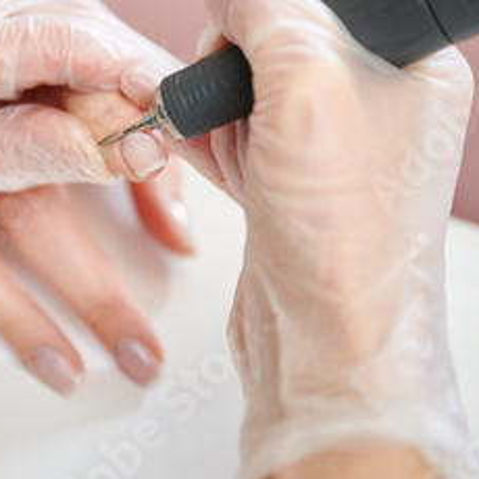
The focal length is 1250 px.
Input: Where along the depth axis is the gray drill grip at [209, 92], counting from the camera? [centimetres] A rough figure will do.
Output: 40
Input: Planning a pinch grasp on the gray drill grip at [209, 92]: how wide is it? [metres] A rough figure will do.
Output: 0.02
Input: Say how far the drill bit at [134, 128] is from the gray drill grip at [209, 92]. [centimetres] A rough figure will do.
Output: 4
